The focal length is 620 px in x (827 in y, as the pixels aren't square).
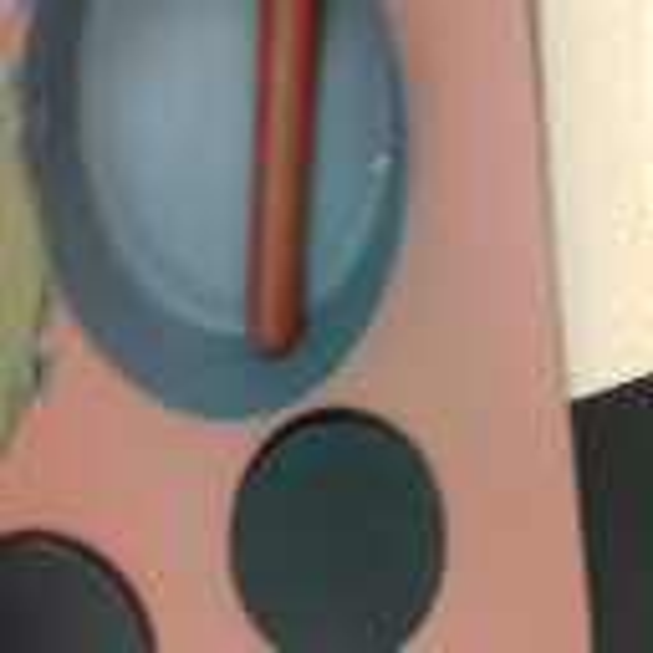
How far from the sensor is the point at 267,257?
0.30 m

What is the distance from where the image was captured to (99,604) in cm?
36.6

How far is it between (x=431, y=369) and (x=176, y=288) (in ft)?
0.44

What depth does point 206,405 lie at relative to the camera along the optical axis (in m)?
0.30

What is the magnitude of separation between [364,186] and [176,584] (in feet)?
0.67

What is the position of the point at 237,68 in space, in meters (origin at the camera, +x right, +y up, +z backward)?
(-0.041, 0.092, -0.289)

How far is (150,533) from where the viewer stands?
1.157ft

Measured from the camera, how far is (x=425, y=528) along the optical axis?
1.129 feet

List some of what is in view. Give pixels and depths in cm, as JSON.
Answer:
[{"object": "reddish-brown stick", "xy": [288, 181], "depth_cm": 28.6}, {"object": "stove board", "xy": [487, 308], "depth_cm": 31.3}]

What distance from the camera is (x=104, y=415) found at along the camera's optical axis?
1.098 feet

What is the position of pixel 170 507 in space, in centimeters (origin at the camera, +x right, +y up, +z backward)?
(-8.6, -7.3, -34.8)

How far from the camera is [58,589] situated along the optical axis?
1.191 ft

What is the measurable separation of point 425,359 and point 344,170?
0.276 feet

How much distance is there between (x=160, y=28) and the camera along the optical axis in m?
0.28

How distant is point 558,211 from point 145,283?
0.679ft
